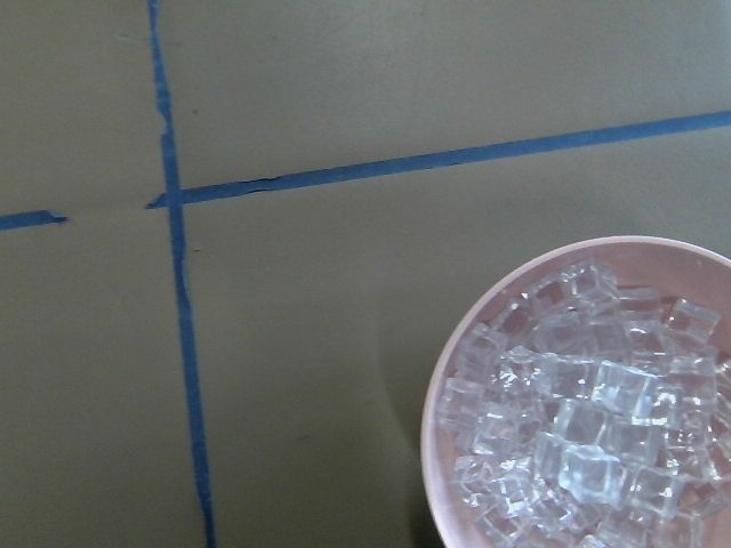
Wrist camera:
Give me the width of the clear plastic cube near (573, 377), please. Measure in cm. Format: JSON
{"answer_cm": 2.2}
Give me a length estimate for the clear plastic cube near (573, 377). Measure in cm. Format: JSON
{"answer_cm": 3.1}
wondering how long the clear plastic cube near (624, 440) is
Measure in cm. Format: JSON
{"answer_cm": 3.1}
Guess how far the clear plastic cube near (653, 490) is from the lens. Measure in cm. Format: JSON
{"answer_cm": 28.8}
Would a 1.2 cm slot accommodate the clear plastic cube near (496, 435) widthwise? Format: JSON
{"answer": false}
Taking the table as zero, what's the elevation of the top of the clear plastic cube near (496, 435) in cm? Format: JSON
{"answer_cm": 5.5}
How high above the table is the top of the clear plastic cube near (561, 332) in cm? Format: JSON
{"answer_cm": 5.3}
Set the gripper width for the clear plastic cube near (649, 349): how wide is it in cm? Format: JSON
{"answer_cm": 2.3}
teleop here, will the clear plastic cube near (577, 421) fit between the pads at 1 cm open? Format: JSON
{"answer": false}
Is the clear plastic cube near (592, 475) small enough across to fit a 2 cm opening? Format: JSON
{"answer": false}
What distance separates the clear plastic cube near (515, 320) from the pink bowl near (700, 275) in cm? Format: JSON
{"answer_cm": 9.7}
